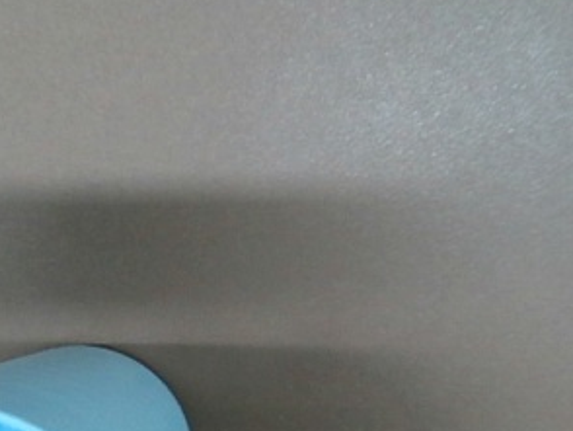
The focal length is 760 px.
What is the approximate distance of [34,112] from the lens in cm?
19.2

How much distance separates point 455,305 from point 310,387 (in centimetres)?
4.3

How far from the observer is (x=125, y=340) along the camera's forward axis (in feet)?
0.642

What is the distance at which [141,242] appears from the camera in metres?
0.194

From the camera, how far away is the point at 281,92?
189 mm

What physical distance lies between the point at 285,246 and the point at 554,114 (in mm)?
73

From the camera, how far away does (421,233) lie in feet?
0.626

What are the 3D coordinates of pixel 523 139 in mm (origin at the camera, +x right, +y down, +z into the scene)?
(58, -18, 188)

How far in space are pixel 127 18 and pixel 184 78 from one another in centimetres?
2.0

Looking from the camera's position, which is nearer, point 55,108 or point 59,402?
point 59,402

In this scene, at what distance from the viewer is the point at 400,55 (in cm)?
18.8

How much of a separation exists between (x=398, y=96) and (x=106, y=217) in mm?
79

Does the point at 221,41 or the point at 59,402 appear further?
the point at 221,41

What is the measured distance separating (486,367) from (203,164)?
0.089m

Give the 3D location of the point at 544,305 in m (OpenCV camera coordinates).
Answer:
(0.065, 0.023, 0.191)

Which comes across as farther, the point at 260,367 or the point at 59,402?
the point at 260,367

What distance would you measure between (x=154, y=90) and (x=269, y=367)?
7.6 cm

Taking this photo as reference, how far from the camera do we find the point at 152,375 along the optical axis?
0.195m

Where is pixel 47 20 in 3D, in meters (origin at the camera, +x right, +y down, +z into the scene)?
(-0.059, -0.048, 0.190)

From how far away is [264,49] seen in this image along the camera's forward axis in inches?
7.43

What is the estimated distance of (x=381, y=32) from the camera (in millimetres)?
188
